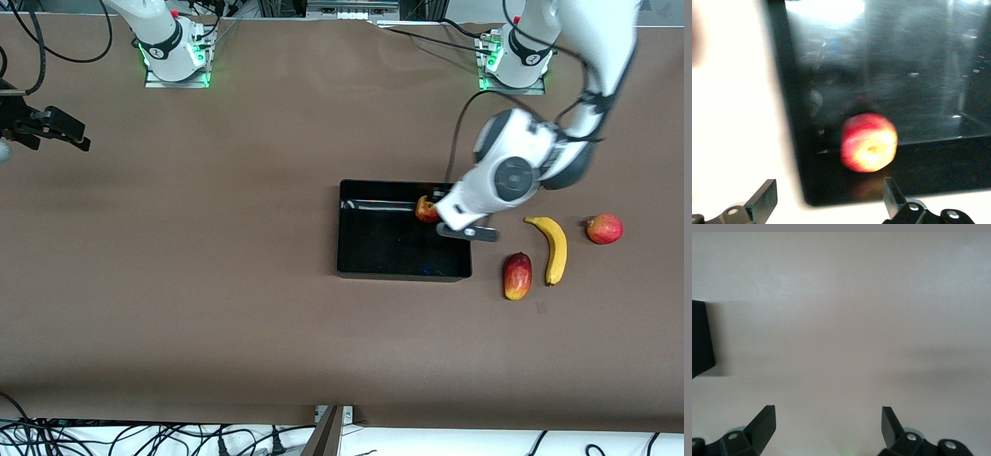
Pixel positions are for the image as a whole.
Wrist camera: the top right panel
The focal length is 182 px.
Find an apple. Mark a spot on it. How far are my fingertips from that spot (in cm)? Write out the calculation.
Where the fingertips would meet: pixel (831, 182), depth ≈ 16.4 cm
Apple: pixel (870, 142), depth ≈ 21.5 cm
Ahead = object depth - fingertip depth = 21.5 - 16.4 = 5.1 cm
Right of the fingertips ≈ 4.3 cm
Down from the fingertips ≈ -2.8 cm
Straight-line distance = sqrt(ahead^2 + right^2 + down^2) = sqrt(5.1^2 + 4.3^2 + (-2.8)^2) = 7.2 cm
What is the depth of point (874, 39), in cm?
23.4
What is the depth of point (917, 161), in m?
0.26
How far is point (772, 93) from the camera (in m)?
0.26
